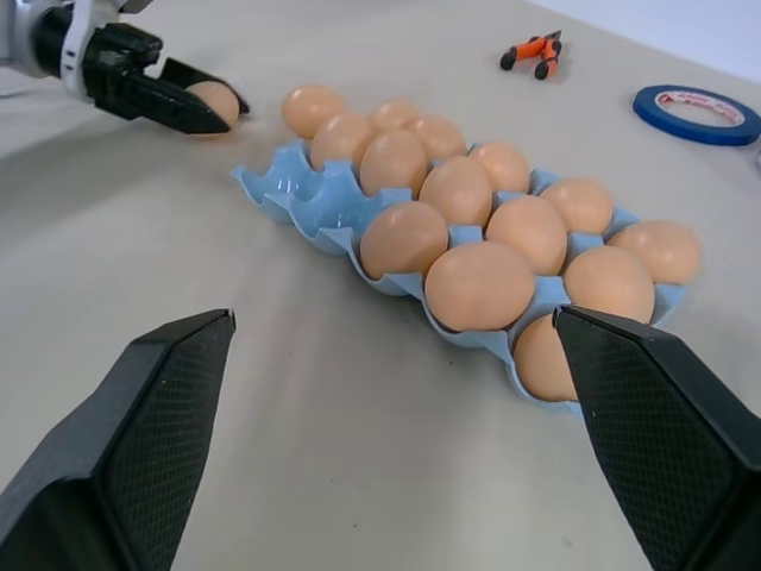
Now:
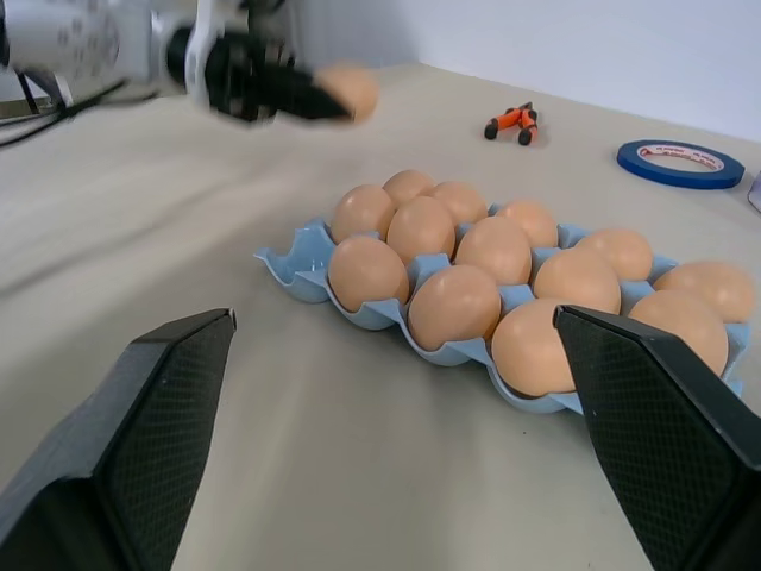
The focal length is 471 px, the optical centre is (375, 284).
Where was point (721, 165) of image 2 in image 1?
[741, 120]
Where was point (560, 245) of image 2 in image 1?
[530, 191]
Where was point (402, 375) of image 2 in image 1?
[351, 299]
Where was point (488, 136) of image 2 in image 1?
[503, 66]
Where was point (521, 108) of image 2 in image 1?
[547, 37]
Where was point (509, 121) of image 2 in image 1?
[530, 52]
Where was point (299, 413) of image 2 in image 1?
[249, 323]
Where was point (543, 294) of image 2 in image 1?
[492, 237]
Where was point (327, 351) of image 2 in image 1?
[288, 270]
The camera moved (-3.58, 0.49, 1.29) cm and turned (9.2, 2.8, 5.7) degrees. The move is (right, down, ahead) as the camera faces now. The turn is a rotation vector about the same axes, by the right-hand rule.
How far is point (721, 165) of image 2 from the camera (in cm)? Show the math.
Same point in image 1: (741, 120)
Lens distortion: small
Corrected for the turn = (741, 120) rotated by (-9.2, -2.8, -5.7) degrees = (677, 174)
Parallax in x = 677 - 721 = -44 px
Pixels from centre = 677 - 375 = 302 px
Depth = (focal length · move right - pixels from centre · move ahead) / parallax = (471 · (-3.58) - 302 · 1.29) / (-44) = (-1686.18 - 389.58) / (-44) = -2075.76 / (-44) = 47.2 cm
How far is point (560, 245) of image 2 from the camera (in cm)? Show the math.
Same point in image 1: (530, 191)
Lens distortion: small
Corrected for the turn = (530, 191) rotated by (-9.2, -2.8, -5.7) degrees = (496, 255)
Parallax in x = 496 - 560 = -64 px
Pixels from centre = 496 - 375 = 121 px
Depth = (focal length · move right - pixels from centre · move ahead) / parallax = (471 · (-3.58) - 121 · 1.29) / (-64) = (-1686.18 - 156.09) / (-64) = -1842.27 / (-64) = 28.8 cm
